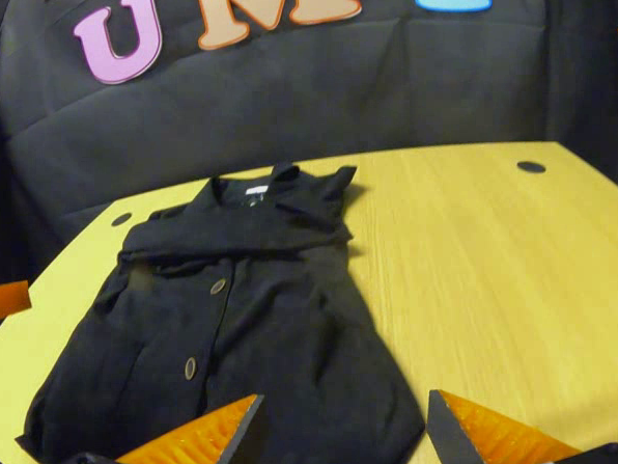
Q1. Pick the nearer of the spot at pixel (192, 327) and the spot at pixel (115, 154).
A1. spot at pixel (192, 327)

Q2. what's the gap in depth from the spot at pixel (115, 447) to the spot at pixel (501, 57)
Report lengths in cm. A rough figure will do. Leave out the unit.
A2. 36

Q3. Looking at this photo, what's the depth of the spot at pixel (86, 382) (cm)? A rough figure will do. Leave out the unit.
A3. 24

